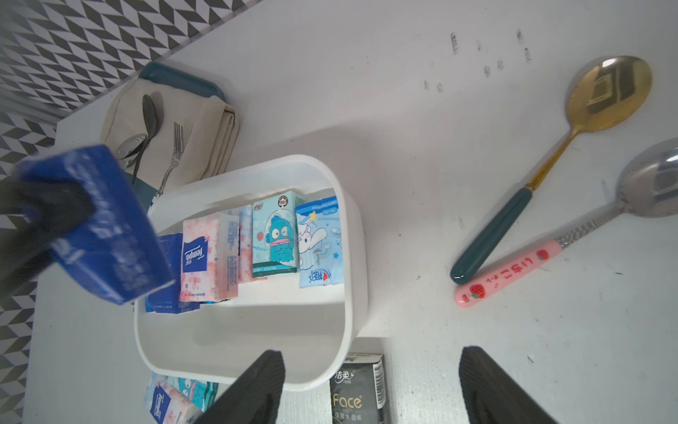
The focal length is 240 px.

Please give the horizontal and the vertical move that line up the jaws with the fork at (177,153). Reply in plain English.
245 millimeters to the left and 18 millimeters up in the gripper frame.
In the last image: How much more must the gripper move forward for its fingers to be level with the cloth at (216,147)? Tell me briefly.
248 millimeters more.
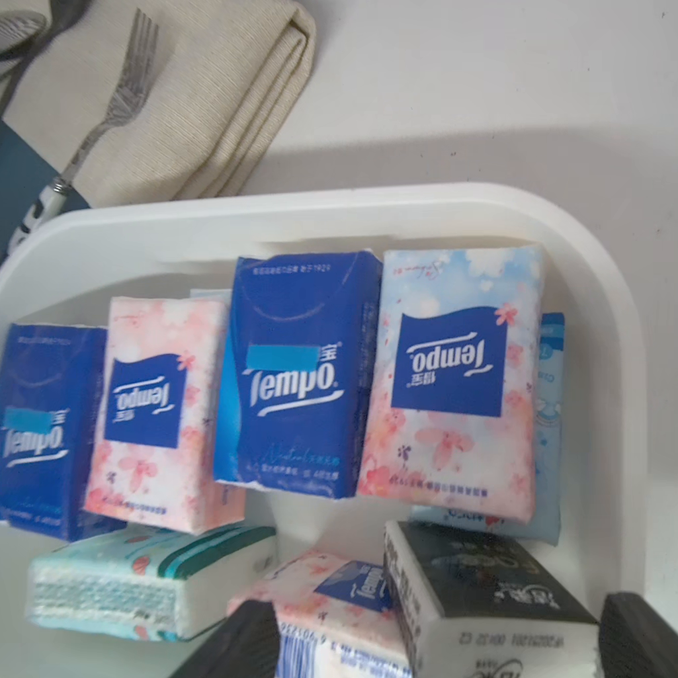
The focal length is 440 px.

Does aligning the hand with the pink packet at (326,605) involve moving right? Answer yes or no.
No
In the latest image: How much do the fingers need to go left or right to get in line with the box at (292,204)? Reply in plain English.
40 millimeters to the left to line up with the box at (292,204).
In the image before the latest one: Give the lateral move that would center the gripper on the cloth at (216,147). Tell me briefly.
Just about 181 millimeters to the left.
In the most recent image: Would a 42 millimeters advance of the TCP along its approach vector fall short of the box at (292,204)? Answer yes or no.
Yes
